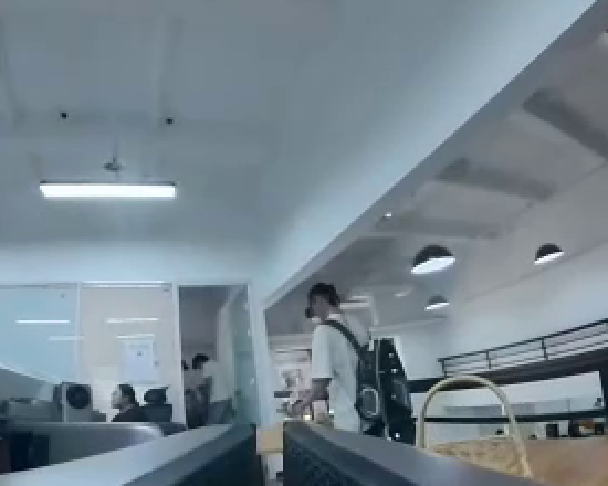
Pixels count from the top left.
**Question:** Find the depth of the spot at pixel x=231, y=305.
**Answer:** 4.40 metres.

**Question:** Which is closer: the spot at pixel x=217, y=12, the spot at pixel x=138, y=93?
**Answer:** The spot at pixel x=217, y=12.

**Question:** Could you estimate how far the spot at pixel x=76, y=239 is from the camera?
**Answer:** 3.44 metres.

**Question:** What depth would a depth sensor at the camera report for the spot at pixel x=34, y=272?
**Answer:** 3.08 metres.

